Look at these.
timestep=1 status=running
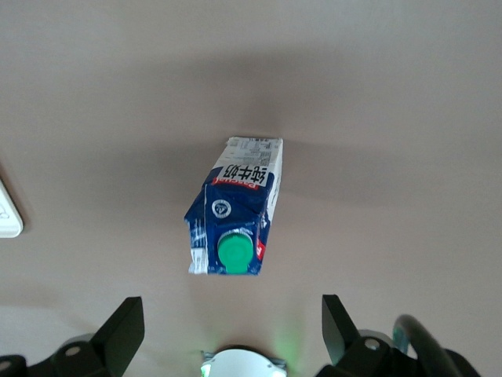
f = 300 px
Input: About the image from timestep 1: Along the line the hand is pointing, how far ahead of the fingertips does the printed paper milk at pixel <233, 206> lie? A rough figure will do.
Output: around 11cm
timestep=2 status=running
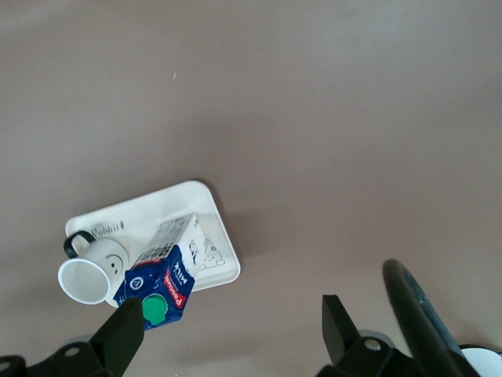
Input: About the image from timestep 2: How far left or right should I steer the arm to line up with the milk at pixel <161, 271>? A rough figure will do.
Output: 11cm to the left
